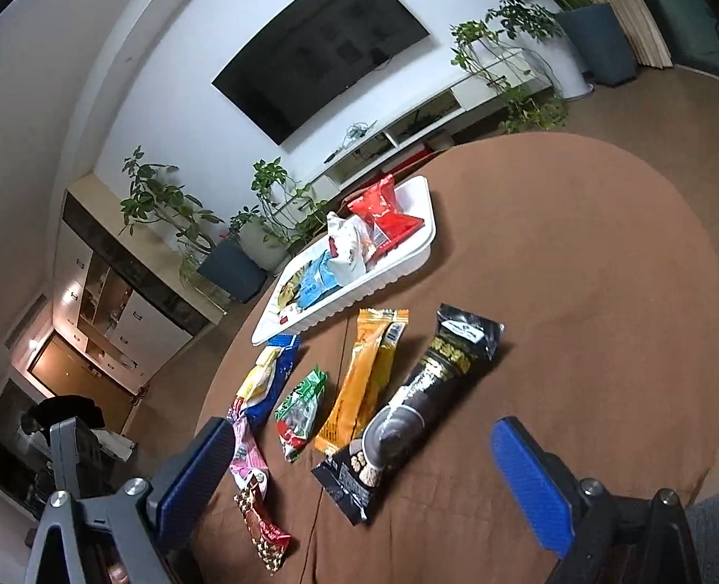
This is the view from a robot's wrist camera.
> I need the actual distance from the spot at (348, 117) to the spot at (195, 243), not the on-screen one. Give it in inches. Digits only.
66.7
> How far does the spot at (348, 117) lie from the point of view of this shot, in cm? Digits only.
209.2
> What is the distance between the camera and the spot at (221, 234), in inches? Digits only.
103.2
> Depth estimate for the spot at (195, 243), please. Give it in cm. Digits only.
259.5
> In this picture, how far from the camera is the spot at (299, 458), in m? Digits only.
0.243
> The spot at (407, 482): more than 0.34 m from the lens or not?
No.
